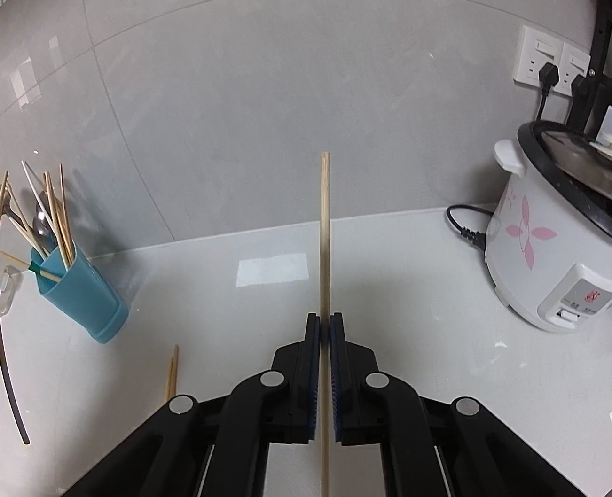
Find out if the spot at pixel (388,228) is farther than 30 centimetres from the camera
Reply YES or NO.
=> YES
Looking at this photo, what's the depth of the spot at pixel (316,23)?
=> 23.5 centimetres
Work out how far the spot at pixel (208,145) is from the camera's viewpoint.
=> 33.8 centimetres
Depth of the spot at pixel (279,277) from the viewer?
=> 39.8 centimetres
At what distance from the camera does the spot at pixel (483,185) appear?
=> 41.8 centimetres
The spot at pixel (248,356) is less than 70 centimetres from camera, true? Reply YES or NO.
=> YES
